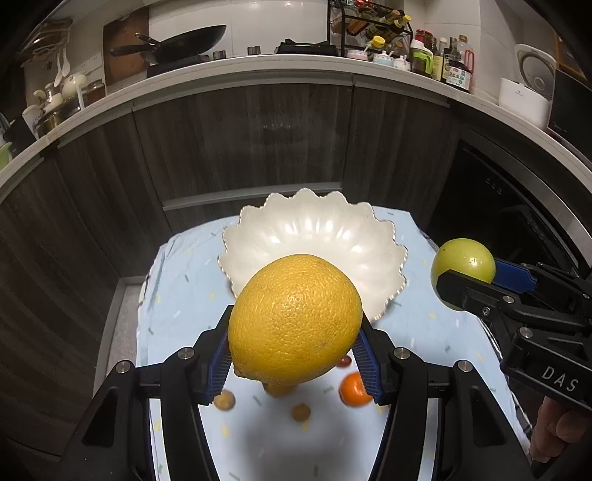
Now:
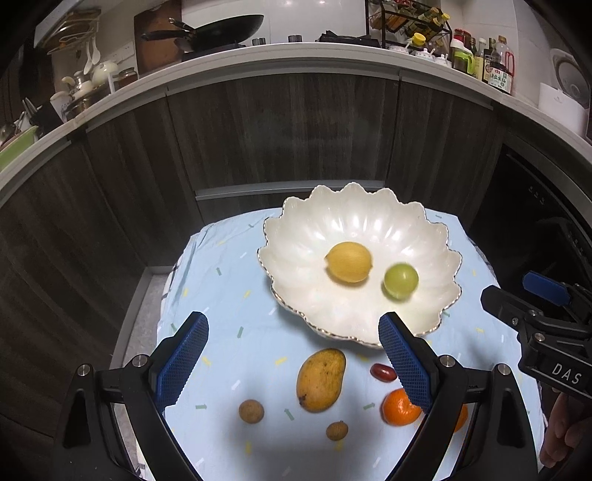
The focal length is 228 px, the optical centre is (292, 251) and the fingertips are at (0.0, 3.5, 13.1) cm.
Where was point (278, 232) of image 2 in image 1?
[236, 239]
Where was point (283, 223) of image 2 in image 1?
[241, 230]
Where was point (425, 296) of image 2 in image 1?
[373, 287]
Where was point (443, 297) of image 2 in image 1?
[388, 287]
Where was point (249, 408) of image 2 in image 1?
[221, 396]
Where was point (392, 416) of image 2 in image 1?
[349, 398]
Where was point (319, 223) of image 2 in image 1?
[274, 228]
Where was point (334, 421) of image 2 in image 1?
[297, 404]
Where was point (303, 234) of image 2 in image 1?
[260, 239]
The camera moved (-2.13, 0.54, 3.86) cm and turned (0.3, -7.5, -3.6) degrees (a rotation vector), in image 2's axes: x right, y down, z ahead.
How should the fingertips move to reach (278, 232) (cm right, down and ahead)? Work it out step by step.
Same point in image 1: (236, 239)
Lens distortion: too large to triangulate
Depth ~ 33.6 cm
Right of the camera = (x - centre x) * depth / focal length = (278 - 292) * 33.6 / 228 = -2.1 cm
Down from the camera = (y - centre y) * depth / focal length = (232 - 251) * 33.6 / 228 = -2.8 cm
Offset = (right, down, depth) - fingertips = (-2.1, -2.8, 33.6) - (0.0, 3.5, 13.1) = (-2.1, -6.3, 20.5) cm
Between the fingers? no
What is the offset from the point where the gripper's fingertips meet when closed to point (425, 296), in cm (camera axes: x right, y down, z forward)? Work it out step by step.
Same point in image 1: (373, 287)
Lens distortion: too large to triangulate
Depth ~ 28.0 cm
Right of the camera ~ 18.8 cm
Down from the camera ~ 6.4 cm
Offset = (right, down, depth) - fingertips = (18.8, 6.4, 28.0) - (0.0, 3.5, 13.1) = (18.8, 2.9, 14.9) cm
Between the fingers? no
